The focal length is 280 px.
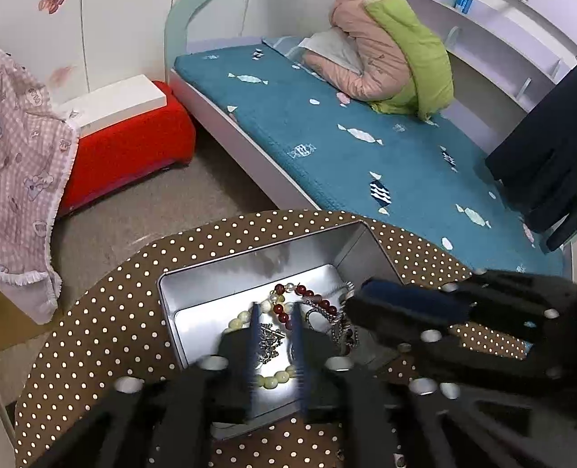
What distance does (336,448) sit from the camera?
0.15 meters

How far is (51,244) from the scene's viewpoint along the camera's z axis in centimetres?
83.0

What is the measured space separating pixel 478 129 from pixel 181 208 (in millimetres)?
1590

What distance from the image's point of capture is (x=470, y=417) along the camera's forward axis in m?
0.05

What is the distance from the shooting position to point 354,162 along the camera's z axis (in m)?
0.81

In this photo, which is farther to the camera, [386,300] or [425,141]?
[425,141]

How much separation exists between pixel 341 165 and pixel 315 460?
746 millimetres

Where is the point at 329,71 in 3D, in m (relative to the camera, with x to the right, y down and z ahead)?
(0.194, -0.734, 1.084)

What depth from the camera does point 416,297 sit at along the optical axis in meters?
0.12

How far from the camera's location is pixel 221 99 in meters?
0.88

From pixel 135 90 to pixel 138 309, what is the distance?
3.565ft

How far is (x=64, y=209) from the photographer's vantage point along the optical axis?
2.707ft

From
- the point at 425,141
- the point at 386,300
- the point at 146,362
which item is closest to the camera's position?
the point at 386,300

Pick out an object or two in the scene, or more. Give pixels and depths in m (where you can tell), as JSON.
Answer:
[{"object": "pale green bead bracelet", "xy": [275, 379]}, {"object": "red bead bracelet", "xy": [310, 296]}, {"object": "red ottoman", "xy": [126, 150], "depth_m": 0.893}, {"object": "silver tin", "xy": [252, 266], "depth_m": 0.174}, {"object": "silver chain", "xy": [270, 343]}, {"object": "teal bed", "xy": [364, 154], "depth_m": 0.850}]

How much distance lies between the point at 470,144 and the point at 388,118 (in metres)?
0.57

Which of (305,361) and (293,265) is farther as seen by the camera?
(293,265)

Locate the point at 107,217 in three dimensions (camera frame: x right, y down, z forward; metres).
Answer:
(-0.750, -0.074, 0.972)

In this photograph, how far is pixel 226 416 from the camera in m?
0.06
